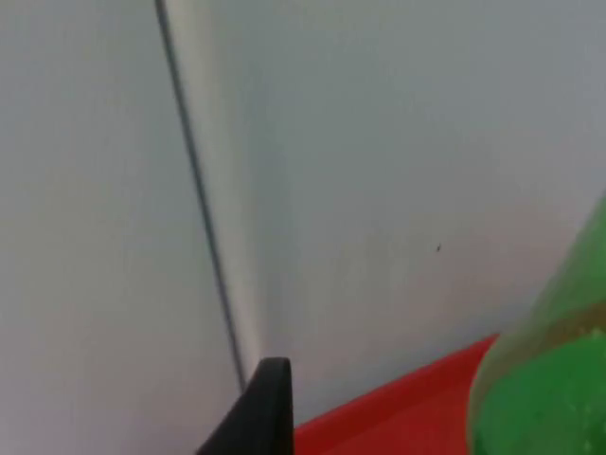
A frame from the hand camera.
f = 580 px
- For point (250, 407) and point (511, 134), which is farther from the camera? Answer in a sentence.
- Of point (250, 407) and point (511, 134), the more distant from the viewpoint is point (511, 134).
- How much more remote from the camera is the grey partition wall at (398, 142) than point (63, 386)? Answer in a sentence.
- From the viewpoint, the grey partition wall at (398, 142) is farther than point (63, 386) by approximately 1.3 inches.
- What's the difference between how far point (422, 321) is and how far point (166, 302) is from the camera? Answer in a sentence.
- Behind point (166, 302), at a greater camera distance, sits point (422, 321), by 3.4 inches.
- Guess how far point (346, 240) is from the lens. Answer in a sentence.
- Point (346, 240) lies at roughly 9.7 inches from the camera.
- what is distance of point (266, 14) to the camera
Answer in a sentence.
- Looking through the camera, point (266, 14) is about 7.6 inches away.
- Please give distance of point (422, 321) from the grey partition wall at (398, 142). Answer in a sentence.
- Going straight from point (422, 321) to the grey partition wall at (398, 142) covers 4.1 inches.
